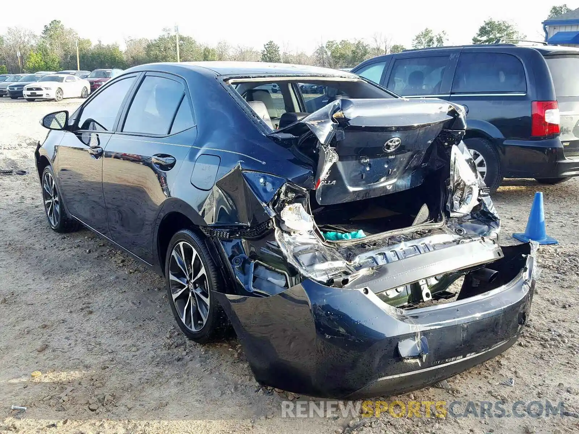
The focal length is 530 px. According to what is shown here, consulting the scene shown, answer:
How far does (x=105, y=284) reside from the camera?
14.3ft

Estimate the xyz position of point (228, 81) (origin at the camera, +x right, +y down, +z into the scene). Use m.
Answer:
(-0.38, -0.84, 3.29)

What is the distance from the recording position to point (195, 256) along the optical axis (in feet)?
10.4

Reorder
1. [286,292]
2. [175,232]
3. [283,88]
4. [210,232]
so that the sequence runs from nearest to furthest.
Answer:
[286,292] → [210,232] → [175,232] → [283,88]

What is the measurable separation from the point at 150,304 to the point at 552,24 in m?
40.5

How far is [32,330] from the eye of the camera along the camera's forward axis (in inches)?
142

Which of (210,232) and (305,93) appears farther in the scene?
(305,93)

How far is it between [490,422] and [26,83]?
3186 cm

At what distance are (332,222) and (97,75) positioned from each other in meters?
33.0

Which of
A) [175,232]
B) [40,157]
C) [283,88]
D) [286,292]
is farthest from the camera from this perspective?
[40,157]

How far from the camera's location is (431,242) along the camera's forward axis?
9.52ft

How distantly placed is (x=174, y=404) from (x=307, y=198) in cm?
129

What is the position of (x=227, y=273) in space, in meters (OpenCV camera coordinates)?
(-0.34, 0.31, 2.90)

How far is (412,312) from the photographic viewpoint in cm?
247

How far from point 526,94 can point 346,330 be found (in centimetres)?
509

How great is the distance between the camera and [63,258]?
16.3ft

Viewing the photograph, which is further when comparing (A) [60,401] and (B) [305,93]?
(B) [305,93]

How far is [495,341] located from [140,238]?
2.39 metres

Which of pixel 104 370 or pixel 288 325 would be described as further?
pixel 104 370

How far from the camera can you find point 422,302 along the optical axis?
292 cm

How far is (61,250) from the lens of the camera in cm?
516

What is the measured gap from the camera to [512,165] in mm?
6484

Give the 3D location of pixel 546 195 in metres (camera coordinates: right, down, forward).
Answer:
(3.43, -0.29, 7.04)
